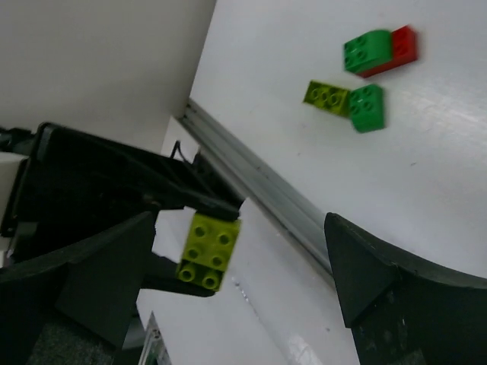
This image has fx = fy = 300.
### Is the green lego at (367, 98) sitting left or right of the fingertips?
right

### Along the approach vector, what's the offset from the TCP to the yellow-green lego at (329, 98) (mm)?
234

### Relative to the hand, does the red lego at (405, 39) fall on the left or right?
right

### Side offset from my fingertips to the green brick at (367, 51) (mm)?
127 right

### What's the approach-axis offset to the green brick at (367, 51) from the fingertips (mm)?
221

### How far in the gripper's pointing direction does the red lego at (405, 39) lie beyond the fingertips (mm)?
219

